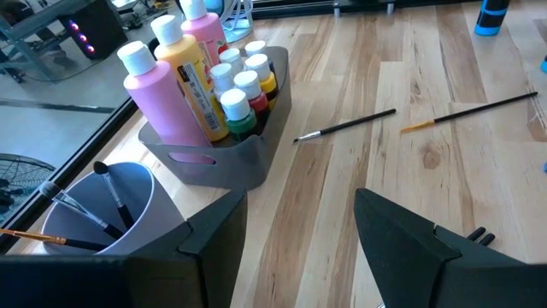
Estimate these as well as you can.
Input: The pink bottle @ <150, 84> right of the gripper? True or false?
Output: False.
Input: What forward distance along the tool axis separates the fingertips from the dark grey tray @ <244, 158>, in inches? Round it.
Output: Estimated 7 inches.
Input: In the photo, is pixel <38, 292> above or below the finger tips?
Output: Pixel <38, 292> appears below the finger tips in the photo.
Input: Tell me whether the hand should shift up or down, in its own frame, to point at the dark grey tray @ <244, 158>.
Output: The gripper should go down.
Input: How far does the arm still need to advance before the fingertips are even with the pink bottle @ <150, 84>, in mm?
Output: The pink bottle @ <150, 84>: 172 millimeters.
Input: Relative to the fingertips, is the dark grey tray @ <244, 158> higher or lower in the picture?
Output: In the picture, the dark grey tray @ <244, 158> appears higher than the fingertips.
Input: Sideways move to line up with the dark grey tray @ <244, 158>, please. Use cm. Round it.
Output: 4 centimeters to the left.
